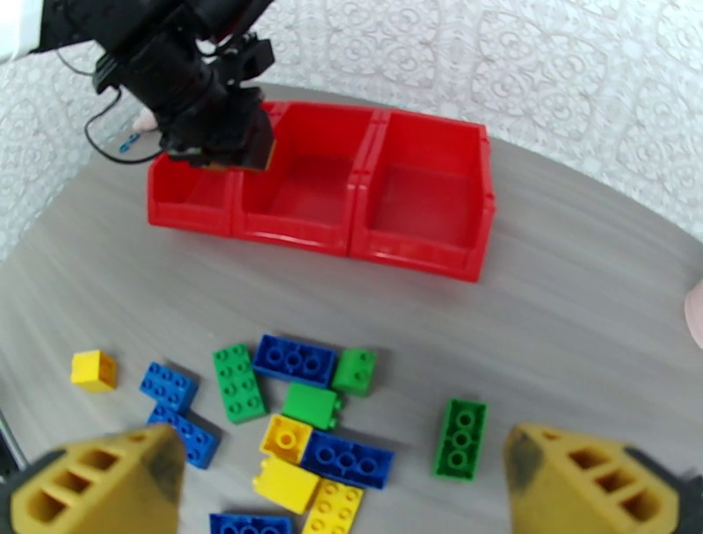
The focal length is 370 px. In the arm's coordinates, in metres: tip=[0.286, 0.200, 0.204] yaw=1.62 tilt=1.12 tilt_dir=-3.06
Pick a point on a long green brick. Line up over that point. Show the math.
Long green brick: at (460, 438)
Spot straight below the gripper: (370, 484)
Offset right in the image ≈ 0.070 m
Offset up in the image ≈ 0.031 m
Image right, in the arm's axes = (cos(yaw), sin(yaw)) = (cos(1.62), sin(1.62)) = (-0.049, 0.999)
Image up, in the arm's axes = (-sin(yaw), cos(yaw)) = (-0.999, -0.049)
Move = offset right × image right + offset up × image up = 0.070 × (-0.049, 0.999) + 0.031 × (-0.999, -0.049) = (-0.034, 0.068) m
New position = tip + move = (0.286, 0.200) + (-0.034, 0.068) = (0.252, 0.268) m
Length of the move = √((-0.034)² + 0.068²) = 0.076 m
Already lined up (within 0.02 m)? 0.076 ≥ 0.02, so no
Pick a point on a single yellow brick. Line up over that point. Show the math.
Single yellow brick: at (93, 370)
Spot straight below the gripper: (370, 484)
Offset right in the image ≈ -0.254 m
Offset up in the image ≈ 0.072 m
Image right, in the arm's axes = (cos(yaw), sin(yaw)) = (cos(1.62), sin(1.62)) = (-0.049, 0.999)
Image up, in the arm's axes = (-sin(yaw), cos(yaw)) = (-0.999, -0.049)
Move = offset right × image right + offset up × image up = -0.254 × (-0.049, 0.999) + 0.072 × (-0.999, -0.049) = (-0.059, -0.257) m
New position = tip + move = (0.286, 0.200) + (-0.059, -0.257) = (0.227, -0.057) m
Length of the move = √((-0.059)² + (-0.257)²) = 0.264 m
Already lined up (within 0.02 m)? 0.264 ≥ 0.02, so no
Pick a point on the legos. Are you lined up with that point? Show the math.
Legos: at (309, 405)
Spot straight below the gripper: (370, 484)
Offset right in the image ≈ -0.045 m
Offset up in the image ≈ 0.063 m
Image right, in the arm's axes = (cos(yaw), sin(yaw)) = (cos(1.62), sin(1.62)) = (-0.049, 0.999)
Image up, in the arm's axes = (-sin(yaw), cos(yaw)) = (-0.999, -0.049)
Move = offset right × image right + offset up × image up = -0.045 × (-0.049, 0.999) + 0.063 × (-0.999, -0.049) = (-0.061, -0.048) m
New position = tip + move = (0.286, 0.200) + (-0.061, -0.048) = (0.225, 0.152) m
Length of the move = √((-0.061)² + (-0.048)²) = 0.078 m
Lined up (within 0.02 m)? 0.078 ≥ 0.02, so no
